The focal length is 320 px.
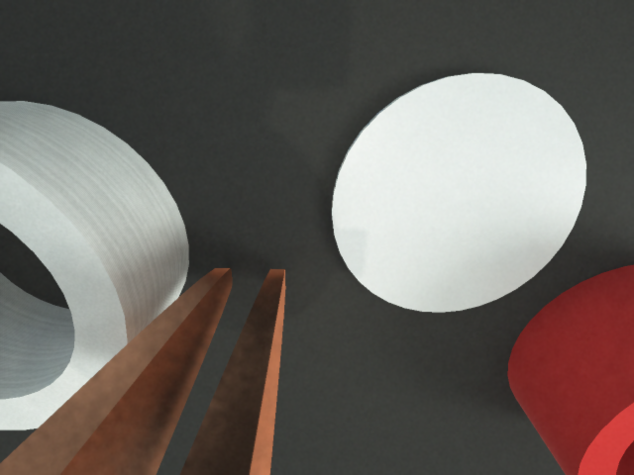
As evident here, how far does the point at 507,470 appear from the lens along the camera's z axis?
7.61 inches

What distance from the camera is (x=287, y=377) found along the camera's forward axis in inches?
6.48

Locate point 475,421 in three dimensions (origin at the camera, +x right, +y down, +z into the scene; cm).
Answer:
(8.9, 10.2, 17.6)

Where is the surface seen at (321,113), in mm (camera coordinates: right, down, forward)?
(2, -44, 113)

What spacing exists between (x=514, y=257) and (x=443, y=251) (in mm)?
30

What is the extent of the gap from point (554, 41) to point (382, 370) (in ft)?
0.50

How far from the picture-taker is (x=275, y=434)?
7.19 inches

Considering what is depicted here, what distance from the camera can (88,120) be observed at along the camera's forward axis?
0.375 feet

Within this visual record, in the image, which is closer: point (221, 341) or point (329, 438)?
point (221, 341)

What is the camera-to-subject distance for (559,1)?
9.9cm

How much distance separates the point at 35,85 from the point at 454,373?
0.706 feet

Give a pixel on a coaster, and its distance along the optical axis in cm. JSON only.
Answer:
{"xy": [459, 192], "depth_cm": 12.0}

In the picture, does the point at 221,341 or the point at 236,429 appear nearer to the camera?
the point at 236,429

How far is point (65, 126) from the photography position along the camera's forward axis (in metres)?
0.10

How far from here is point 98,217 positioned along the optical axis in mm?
88

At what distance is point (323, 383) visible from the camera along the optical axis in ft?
0.55

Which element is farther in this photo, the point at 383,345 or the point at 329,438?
the point at 329,438

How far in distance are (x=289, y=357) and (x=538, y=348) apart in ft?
0.37
